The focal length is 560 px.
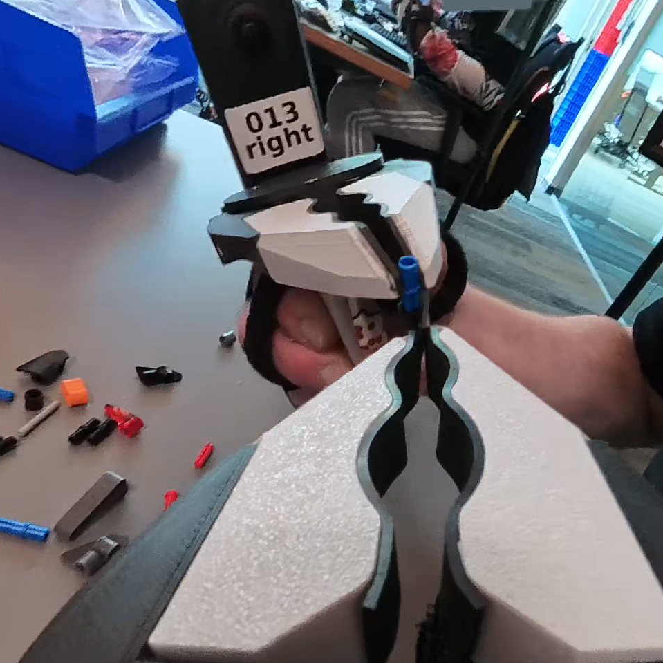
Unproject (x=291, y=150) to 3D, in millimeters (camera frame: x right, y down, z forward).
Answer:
(-15, -82, 278)

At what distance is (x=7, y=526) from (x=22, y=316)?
0.455 feet

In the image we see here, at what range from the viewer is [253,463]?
9.2 cm

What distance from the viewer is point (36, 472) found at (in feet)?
0.866

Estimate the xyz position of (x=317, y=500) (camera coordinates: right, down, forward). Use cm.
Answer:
(-0.1, 2.6, 8.2)

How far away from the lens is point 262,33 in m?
0.247

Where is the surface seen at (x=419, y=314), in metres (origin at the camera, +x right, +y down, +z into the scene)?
(0.024, -0.004, 0.140)

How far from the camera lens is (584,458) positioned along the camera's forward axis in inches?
3.29

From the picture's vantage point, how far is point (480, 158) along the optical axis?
1.852 metres

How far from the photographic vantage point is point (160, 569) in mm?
74

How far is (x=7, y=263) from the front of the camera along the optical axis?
37.2 cm

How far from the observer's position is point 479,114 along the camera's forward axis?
77.84 inches

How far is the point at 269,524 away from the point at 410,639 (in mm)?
208

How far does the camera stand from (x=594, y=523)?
72 mm
